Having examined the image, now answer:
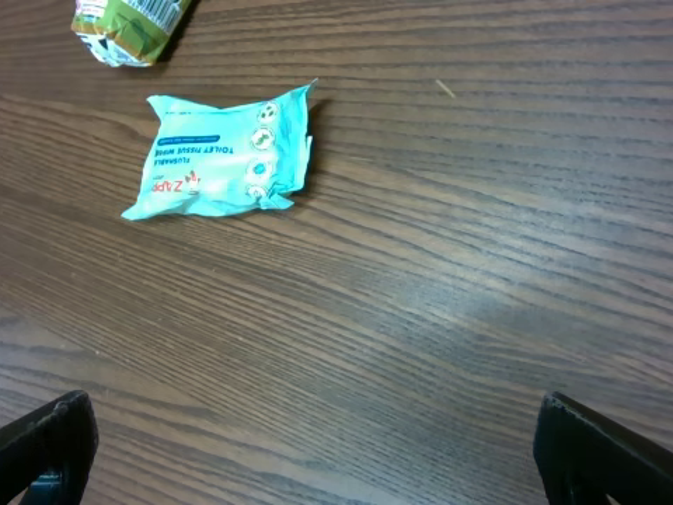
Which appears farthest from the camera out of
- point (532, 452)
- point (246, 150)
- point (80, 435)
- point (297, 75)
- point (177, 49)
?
point (177, 49)

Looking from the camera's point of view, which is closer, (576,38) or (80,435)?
(80,435)

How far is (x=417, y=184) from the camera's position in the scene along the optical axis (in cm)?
24.3

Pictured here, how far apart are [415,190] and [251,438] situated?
16.7 cm

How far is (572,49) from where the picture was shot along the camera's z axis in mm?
227

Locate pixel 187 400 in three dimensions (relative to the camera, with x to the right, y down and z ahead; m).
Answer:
(-0.092, 0.091, 0.274)

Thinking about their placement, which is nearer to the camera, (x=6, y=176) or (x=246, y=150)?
(x=246, y=150)

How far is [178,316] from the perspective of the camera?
0.924ft

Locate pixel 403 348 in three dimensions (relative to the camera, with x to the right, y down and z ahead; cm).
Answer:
(3.4, 4.9, 23.7)

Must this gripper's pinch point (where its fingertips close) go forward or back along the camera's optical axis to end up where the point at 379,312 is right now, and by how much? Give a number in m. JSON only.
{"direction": "forward", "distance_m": 0.148}

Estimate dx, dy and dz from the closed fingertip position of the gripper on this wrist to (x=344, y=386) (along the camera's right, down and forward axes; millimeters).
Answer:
(9, 37, 149)

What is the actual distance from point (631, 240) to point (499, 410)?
0.098m

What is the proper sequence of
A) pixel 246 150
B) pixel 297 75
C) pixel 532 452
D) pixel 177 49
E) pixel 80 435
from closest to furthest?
pixel 80 435 < pixel 532 452 < pixel 246 150 < pixel 297 75 < pixel 177 49

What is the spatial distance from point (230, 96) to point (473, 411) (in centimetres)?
23.1

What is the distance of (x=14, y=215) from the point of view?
33.8cm

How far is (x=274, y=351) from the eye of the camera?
10.20 inches

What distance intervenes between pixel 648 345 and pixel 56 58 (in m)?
0.427

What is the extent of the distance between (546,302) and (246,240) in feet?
0.541

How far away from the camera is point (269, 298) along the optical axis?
0.263 m

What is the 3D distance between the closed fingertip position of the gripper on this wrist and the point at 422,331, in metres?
0.148

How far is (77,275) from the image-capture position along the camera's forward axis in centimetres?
31.2

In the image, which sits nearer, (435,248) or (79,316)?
(435,248)

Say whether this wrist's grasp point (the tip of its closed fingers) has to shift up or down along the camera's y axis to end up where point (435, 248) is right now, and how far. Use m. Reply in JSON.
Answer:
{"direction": "up", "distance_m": 0.036}

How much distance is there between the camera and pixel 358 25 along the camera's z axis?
0.865ft

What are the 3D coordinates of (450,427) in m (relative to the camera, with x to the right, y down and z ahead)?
(0.056, 0.085, 0.226)

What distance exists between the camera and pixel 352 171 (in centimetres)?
25.6

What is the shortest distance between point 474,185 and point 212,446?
209 mm
